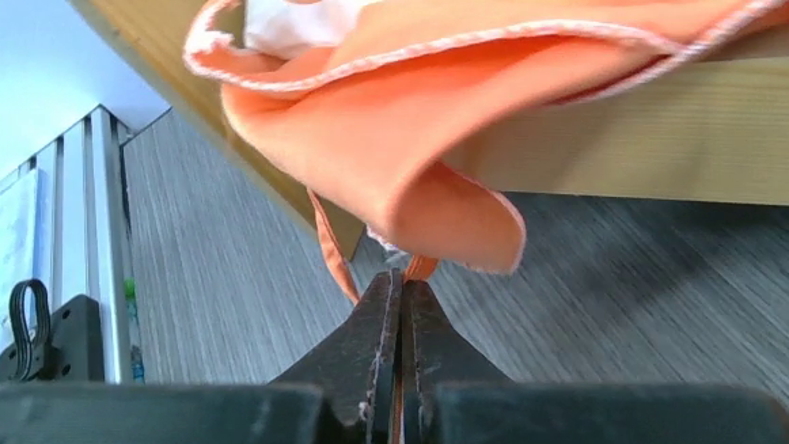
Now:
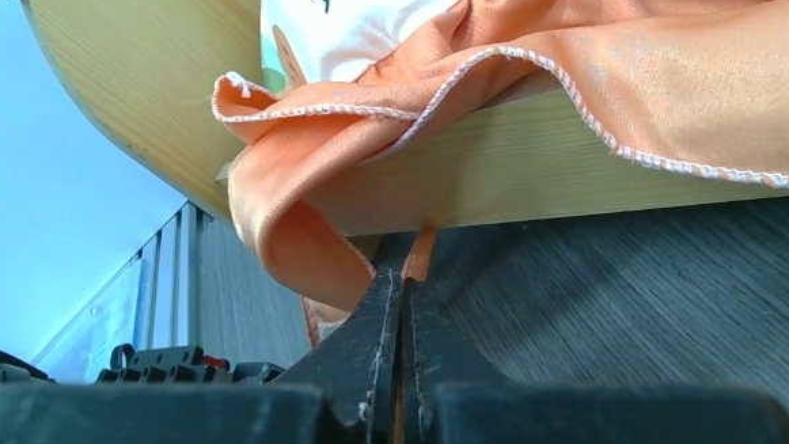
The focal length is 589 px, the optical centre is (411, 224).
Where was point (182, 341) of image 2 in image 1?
[105, 276]
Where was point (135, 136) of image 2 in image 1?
[125, 20]
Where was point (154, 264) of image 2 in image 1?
[55, 177]
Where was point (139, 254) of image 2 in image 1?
[31, 163]
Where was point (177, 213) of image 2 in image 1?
[85, 118]
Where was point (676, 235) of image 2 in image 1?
[776, 227]
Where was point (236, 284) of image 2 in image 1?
[180, 216]
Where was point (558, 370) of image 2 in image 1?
[636, 365]
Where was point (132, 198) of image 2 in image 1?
[28, 94]
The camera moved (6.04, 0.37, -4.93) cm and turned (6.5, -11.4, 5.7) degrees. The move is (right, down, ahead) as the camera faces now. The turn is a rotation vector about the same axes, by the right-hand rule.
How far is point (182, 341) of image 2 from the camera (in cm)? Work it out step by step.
Match in image 1: (105, 276)
Lens distortion: small
With the camera's turn undone = (105, 276) rotated by (-6.5, 11.4, -5.7) degrees = (247, 361)
Shift in x = 247 - 182 = 65 px
Pixels from centre = 247 - 411 = -164 px
Depth = (focal length * move right - pixels from centre * move ahead) / shift = (589 * 6.04 - (-164) * (-4.93)) / 65 = (3557.56 - 808.52) / 65 = 2749.04 / 65 = 42.3 cm
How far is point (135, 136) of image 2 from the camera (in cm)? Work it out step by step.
Match in image 1: (125, 20)
Lens distortion: small
With the camera's turn undone = (125, 20) rotated by (-6.5, 11.4, -5.7) degrees = (251, 125)
Shift in x = 251 - 135 = 116 px
Pixels from centre = 251 - 411 = -160 px
Depth = (focal length * move right - pixels from centre * move ahead) / shift = (589 * 6.04 - (-160) * (-4.93)) / 116 = (3557.56 - 788.8) / 116 = 2768.76 / 116 = 23.9 cm
